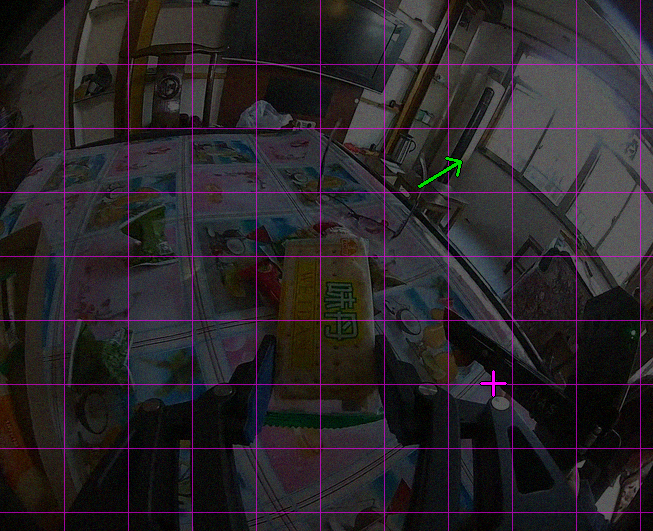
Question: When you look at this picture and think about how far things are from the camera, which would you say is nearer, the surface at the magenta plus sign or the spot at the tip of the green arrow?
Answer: The surface at the magenta plus sign.

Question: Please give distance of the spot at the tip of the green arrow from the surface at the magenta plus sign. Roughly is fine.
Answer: 9 feet.

